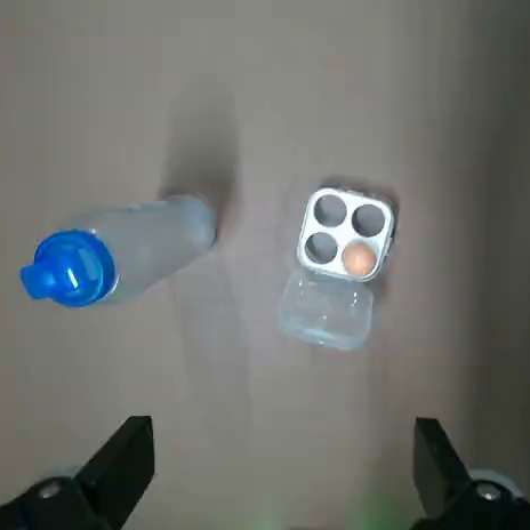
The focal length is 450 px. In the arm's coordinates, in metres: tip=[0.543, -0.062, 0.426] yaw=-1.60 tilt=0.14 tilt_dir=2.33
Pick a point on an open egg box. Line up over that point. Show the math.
Open egg box: pixel (343, 235)
Spot straight below the gripper: (340, 250)
Gap right in the image: about 0.004 m
Gap up in the image: about 0.017 m
Image right, in the arm's axes = (cos(yaw), sin(yaw)) = (cos(-1.60), sin(-1.60)) = (-0.029, -1.000)
Image up, in the arm's axes = (-sin(yaw), cos(yaw)) = (1.000, -0.029)
Move = gap right * image right + gap up * image up = 0.004 * (-0.029, -1.000) + 0.017 * (1.000, -0.029) = (0.017, -0.004) m
Target = tip + move = (0.543, -0.062) + (0.017, -0.004) = (0.560, -0.066) m
Length of the move = sqrt(0.017^2 + (-0.004)^2) = 0.017 m
Lined up before the move (within 0.02 m)? 0.017 < 0.02, so yes
